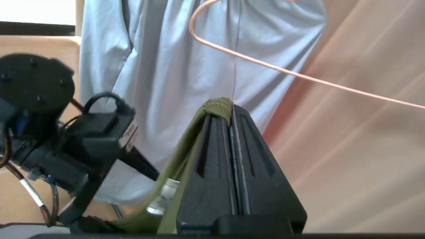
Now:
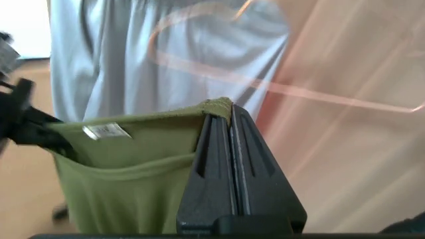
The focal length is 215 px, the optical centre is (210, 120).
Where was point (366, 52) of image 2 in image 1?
[412, 52]
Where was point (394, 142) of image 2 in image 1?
out of view
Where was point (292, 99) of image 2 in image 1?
[320, 96]
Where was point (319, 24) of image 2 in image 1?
[364, 18]
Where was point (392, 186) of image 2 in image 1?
[416, 197]
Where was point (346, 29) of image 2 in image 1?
[393, 26]
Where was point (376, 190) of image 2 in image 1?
[397, 198]
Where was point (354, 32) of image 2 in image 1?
[402, 30]
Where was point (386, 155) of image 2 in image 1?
[415, 164]
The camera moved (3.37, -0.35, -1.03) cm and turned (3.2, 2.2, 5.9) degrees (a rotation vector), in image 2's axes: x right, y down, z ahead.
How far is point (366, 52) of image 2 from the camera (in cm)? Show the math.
In image 1: (412, 52)
Lens distortion: small
With the camera's turn undone = (412, 52) rotated by (-3.2, -2.2, -5.9) degrees = (387, 48)
Disparity in x = 387 - 366 = 21 px
Pixels from centre = 387 - 210 = 177 px
Depth = (focal length · move right - pixels from centre · move ahead) / disparity = (215 · 3.37 - 177 · (-1.03)) / 21 = (724.55 - (-182.31)) / 21 = 906.86 / 21 = 43.2 cm
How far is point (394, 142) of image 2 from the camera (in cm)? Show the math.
In image 1: out of view, so can't triangulate
Depth by eye ≈ 44.8 cm
